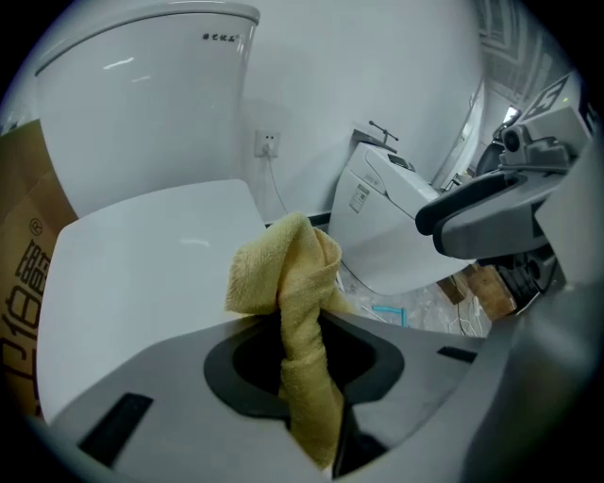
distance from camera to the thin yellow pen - No thin yellow pen in view
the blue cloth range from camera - Blue cloth not found
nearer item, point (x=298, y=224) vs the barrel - No barrel in this image
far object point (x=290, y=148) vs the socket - Point (x=290, y=148)
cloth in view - Y
